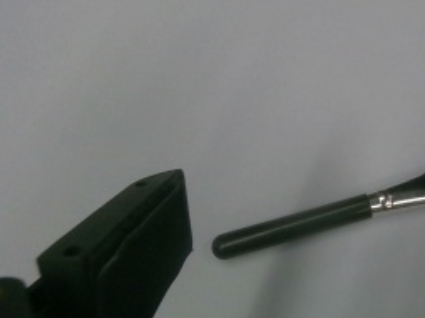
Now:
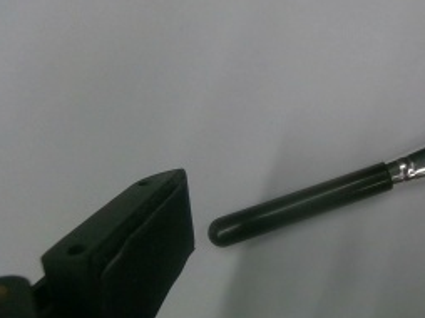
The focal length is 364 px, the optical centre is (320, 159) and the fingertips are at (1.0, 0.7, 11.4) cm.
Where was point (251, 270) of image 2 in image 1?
[250, 283]
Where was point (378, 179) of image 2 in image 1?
[360, 208]
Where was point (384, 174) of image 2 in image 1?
[364, 204]
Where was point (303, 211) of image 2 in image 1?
[295, 232]
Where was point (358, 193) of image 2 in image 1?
[343, 219]
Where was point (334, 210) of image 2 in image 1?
[322, 233]
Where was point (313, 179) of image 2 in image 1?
[304, 206]
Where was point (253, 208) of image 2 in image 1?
[252, 227]
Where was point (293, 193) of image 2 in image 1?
[287, 216]
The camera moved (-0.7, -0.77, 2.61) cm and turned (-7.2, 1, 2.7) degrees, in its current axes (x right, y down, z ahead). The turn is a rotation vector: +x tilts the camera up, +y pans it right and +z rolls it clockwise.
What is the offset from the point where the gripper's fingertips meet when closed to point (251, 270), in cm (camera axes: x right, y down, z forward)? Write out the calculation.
Same point in image 1: (250, 283)
Lens distortion: small
With the camera's turn undone = (250, 283) rotated by (7.2, -1, -2.7) degrees = (251, 237)
Shift in y = 237 − 270 = -33 px
Pixels from centre = 237 − 159 = 78 px
Depth = (focal length × move down − pixels from centre × move ahead) ÷ shift = (364 × (-0.77) − 78 × 2.61) ÷ (-33) = (-280.28 − 203.58) ÷ (-33) = -483.86 ÷ (-33) = 14.7 cm
Right of the camera = (x − centre x) × depth ÷ focal length = (251 − 320) × 14.7 ÷ 364 = -2.8 cm
Down from the camera = (y − centre y) × depth ÷ focal length = (270 − 159) × 14.7 ÷ 364 = 4.5 cm
Offset = (right, down, depth) − fingertips = (-2.8, 4.5, 14.7) − (1.0, 0.7, 11.4) = (-3.8, 3.8, 3.3) cm
Between the fingers? no
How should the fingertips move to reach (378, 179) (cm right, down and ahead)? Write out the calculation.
Same point in image 1: (360, 208)
Lens distortion: small
With the camera's turn undone = (360, 208) rotated by (7.2, -1, -2.7) degrees = (354, 160)
Shift in x = 354 − 378 = -24 px
Pixels from centre = 354 − 320 = 34 px
Depth = (focal length × move right − pixels from centre × move ahead) ÷ shift = (364 × (-0.7) − 34 × 2.61) ÷ (-24) = (-254.8 − 88.74) ÷ (-24) = -343.54 ÷ (-24) = 14.3 cm
Right of the camera = (x − centre x) × depth ÷ focal length = (378 − 320) × 14.3 ÷ 364 = 2.3 cm
Down from the camera = (y − centre y) × depth ÷ focal length = (179 − 159) × 14.3 ÷ 364 = 0.8 cm
Offset = (right, down, depth) − fingertips = (2.3, 0.8, 14.3) − (1.0, 0.7, 11.4) = (1.3, 0.1, 2.9) cm
Between the fingers? no
